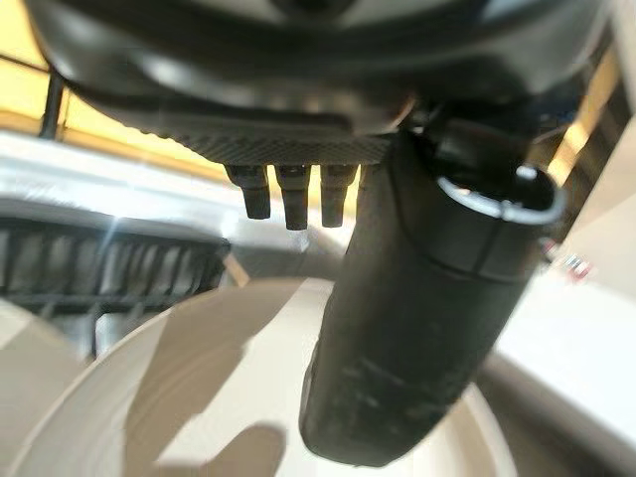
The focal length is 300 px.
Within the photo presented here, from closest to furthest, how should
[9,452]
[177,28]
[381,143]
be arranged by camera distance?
[177,28] < [381,143] < [9,452]

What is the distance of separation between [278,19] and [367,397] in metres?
0.075

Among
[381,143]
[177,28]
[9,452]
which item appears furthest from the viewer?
[9,452]

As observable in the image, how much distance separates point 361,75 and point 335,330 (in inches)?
2.17

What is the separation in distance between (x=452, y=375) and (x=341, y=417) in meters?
0.033

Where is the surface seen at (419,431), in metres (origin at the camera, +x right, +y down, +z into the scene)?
(0.022, 0.046, 0.077)

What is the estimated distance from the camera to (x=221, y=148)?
7.0 centimetres

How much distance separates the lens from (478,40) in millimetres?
42

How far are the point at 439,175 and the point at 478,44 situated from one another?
18mm

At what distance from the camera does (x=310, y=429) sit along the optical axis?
3.62 inches

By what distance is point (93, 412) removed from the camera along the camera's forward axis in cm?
13.5

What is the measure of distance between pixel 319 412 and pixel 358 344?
31 mm

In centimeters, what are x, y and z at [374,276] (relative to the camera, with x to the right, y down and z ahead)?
(0.8, 0.5, 6.2)

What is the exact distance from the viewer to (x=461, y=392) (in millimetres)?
70

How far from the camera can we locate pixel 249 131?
0.198 feet

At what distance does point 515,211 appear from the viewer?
0.156 ft

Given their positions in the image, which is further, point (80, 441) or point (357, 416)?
point (80, 441)

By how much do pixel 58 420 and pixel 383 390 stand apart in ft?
0.468

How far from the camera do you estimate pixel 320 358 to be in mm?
85

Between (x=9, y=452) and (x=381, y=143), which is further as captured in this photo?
(x=9, y=452)

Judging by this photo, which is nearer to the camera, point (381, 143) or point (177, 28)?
point (177, 28)

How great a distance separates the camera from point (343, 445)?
0.281 feet

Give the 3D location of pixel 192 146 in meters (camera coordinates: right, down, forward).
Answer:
(-0.032, -0.024, 0.068)
